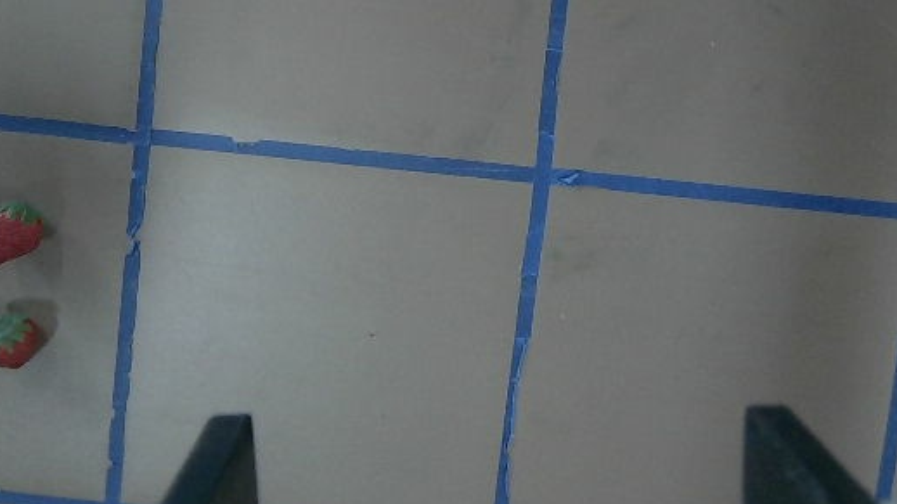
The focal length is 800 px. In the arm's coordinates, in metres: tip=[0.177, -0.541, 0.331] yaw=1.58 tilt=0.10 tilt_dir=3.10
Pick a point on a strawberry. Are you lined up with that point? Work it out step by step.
Strawberry: at (12, 231)
Going straight down, the gripper lands at: (457, 233)
Offset right in the image ≈ -0.256 m
Offset up in the image ≈ 0.011 m
Image right, in the arm's axes = (cos(yaw), sin(yaw)) = (cos(1.58), sin(1.58)) = (-0.009, 1.000)
Image up, in the arm's axes = (-sin(yaw), cos(yaw)) = (-1.000, -0.009)
Move = offset right · image right + offset up · image up = -0.256 · (-0.009, 1.000) + 0.011 · (-1.000, -0.009) = (-0.009, -0.256) m
Target = tip + move = (0.177, -0.541) + (-0.009, -0.256) = (0.168, -0.797) m
Length of the move = √((-0.009)² + (-0.256)²) = 0.256 m
Lined up (within 0.02 m)? 0.256 ≥ 0.02, so no
